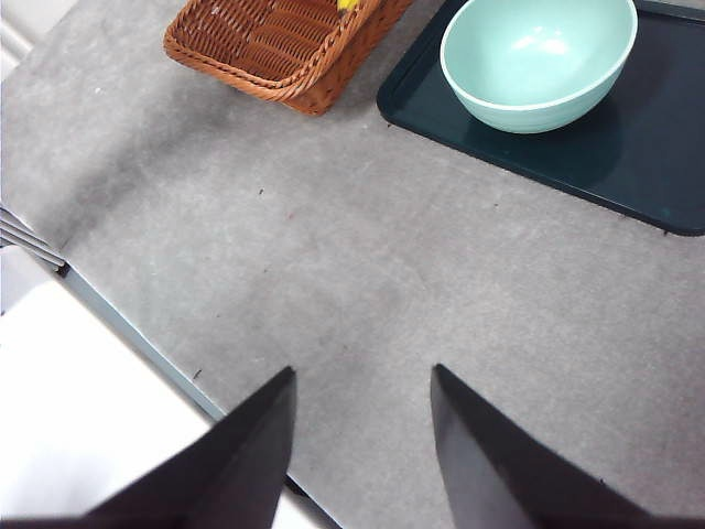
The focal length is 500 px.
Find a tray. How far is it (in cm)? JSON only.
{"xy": [650, 165], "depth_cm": 31.6}
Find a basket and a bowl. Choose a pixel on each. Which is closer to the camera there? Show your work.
Basket: pixel (281, 45), depth ≈ 48.4 cm
Bowl: pixel (539, 61), depth ≈ 37.3 cm
Compare the depths: 37.3 < 48.4
Answer: bowl
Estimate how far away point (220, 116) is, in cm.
48.5
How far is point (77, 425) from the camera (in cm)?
38.8
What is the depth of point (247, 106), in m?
0.478
